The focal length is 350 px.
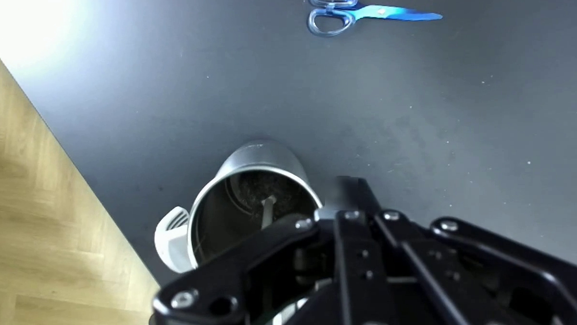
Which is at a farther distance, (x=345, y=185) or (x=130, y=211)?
(x=130, y=211)

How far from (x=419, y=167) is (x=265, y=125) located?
0.202m

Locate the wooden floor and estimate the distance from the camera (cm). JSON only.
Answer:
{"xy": [41, 218], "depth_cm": 117.8}

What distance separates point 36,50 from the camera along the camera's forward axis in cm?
41.4

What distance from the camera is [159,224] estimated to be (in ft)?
1.422

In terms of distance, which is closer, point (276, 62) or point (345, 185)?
point (345, 185)

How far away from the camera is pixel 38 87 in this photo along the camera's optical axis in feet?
1.372

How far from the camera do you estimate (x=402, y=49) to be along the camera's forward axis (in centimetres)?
43.1

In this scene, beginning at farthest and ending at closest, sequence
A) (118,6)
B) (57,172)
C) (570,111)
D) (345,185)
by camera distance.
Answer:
(57,172)
(570,111)
(118,6)
(345,185)

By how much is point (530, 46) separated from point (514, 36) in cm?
2.5

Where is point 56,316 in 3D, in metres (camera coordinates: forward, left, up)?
(1.221, 0.801, -0.532)

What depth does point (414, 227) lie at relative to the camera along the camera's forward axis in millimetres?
123

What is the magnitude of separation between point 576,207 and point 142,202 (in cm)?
56.1

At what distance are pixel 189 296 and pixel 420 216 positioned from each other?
1.375 feet

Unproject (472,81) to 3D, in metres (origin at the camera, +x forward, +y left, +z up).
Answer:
(0.440, -0.229, 0.101)

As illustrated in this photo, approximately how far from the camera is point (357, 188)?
0.155 metres

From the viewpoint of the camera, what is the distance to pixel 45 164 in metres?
1.155

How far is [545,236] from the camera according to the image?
1.532ft
